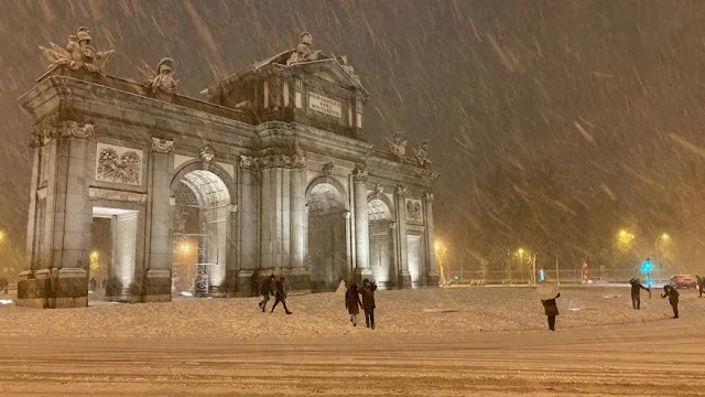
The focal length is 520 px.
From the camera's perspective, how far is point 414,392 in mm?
6930

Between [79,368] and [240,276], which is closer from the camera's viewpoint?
[79,368]

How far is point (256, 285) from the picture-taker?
2778 cm

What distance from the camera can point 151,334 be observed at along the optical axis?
13602mm

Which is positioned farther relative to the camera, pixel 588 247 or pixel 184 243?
pixel 588 247

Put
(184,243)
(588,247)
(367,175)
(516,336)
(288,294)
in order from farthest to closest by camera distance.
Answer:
(588,247)
(184,243)
(367,175)
(288,294)
(516,336)

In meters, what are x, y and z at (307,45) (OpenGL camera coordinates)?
(-2.78, 9.50, -32.62)

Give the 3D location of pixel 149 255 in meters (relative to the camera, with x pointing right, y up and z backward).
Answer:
(-9.85, -2.75, -25.39)

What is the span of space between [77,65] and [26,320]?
41.0ft

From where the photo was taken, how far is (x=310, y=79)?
32781 mm

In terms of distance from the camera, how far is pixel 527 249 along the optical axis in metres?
51.4

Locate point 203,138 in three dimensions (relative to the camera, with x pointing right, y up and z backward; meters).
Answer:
(-8.11, 3.26, -28.47)

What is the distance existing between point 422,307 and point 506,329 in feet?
21.7

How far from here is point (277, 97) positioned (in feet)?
101

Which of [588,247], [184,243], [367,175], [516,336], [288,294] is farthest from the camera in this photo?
[588,247]

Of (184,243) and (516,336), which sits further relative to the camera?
(184,243)

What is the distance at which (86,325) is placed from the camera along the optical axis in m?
15.3

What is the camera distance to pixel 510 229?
5169cm

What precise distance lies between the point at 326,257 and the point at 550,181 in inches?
1039

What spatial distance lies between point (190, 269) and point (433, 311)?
2960 cm

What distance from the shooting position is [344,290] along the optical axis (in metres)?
28.7

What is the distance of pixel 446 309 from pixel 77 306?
607 inches

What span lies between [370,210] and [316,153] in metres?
10.3
